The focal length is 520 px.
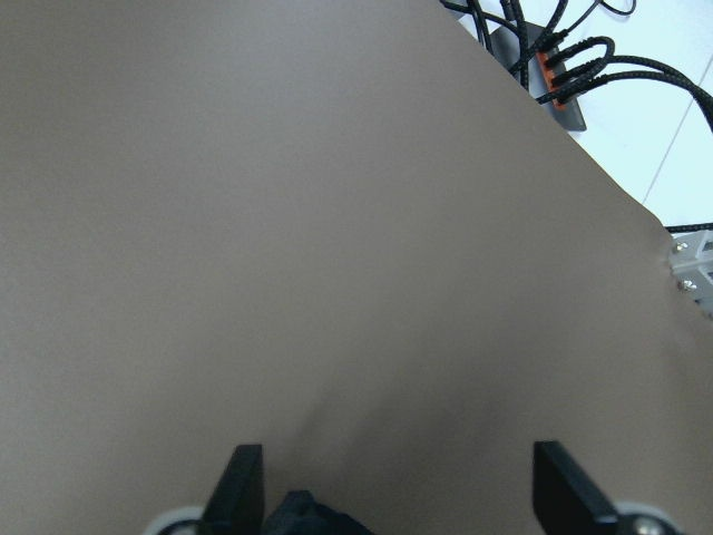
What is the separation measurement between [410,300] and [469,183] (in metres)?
0.079

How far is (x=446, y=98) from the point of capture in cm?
29.5

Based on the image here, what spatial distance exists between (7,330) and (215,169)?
0.104 m

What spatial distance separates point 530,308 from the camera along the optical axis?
28.1 cm

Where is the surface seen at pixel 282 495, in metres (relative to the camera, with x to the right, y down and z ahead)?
(-0.029, 0.089, 0.204)

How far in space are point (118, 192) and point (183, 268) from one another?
4.1cm

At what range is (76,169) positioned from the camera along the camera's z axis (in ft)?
0.697

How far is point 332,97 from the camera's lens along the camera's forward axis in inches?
10.57

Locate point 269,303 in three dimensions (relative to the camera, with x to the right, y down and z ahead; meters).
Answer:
(-0.039, 0.015, 0.227)

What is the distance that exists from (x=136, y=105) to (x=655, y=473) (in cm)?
32.4

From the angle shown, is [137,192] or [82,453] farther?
[137,192]

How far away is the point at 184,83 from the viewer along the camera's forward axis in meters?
0.241

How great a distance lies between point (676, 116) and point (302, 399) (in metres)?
0.457

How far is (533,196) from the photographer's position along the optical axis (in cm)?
30.1

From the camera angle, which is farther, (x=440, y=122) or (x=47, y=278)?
(x=440, y=122)

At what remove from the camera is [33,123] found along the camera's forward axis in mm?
212

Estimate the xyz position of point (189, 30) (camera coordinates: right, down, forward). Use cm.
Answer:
(-8.0, -11.5, 24.9)

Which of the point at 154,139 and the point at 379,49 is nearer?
the point at 154,139

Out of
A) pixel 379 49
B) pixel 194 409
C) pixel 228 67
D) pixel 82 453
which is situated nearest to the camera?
pixel 82 453

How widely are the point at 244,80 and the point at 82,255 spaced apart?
0.113m

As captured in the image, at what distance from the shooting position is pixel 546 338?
0.919 ft

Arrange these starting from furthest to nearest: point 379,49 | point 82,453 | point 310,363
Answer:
point 379,49
point 310,363
point 82,453

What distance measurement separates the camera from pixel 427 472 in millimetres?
229
